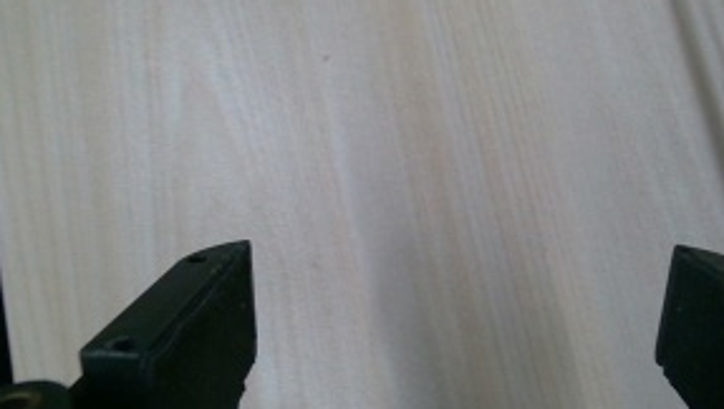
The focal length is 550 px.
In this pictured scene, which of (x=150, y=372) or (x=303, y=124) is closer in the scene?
(x=150, y=372)

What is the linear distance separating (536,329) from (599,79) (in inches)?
2.77

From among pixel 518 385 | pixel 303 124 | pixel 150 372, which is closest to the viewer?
pixel 150 372

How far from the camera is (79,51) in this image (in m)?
0.178

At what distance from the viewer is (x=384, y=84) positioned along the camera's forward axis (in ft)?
0.519

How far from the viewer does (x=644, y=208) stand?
141mm

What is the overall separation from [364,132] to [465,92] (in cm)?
3.1

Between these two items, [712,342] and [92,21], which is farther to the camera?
[92,21]

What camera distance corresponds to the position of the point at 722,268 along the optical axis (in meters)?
0.079

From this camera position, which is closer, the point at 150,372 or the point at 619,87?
the point at 150,372

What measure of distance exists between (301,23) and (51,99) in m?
0.081

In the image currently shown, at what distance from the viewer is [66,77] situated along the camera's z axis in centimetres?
17.7

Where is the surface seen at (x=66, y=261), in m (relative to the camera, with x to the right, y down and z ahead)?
(-0.087, 0.017, 0.168)

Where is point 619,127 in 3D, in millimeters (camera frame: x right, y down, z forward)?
(70, -21, 145)

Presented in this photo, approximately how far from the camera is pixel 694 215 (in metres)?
0.138

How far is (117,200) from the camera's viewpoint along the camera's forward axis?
0.168 meters

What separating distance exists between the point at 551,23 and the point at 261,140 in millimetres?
89

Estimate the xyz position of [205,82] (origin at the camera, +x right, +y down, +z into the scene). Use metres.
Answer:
(-0.046, -0.036, 0.169)

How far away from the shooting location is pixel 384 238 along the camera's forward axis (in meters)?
0.152

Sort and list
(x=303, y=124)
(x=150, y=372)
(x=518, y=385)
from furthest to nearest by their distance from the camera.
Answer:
(x=303, y=124), (x=518, y=385), (x=150, y=372)

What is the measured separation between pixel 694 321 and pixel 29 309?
0.573 feet

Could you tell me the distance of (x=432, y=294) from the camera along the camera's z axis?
148mm

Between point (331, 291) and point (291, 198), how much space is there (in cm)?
2.9
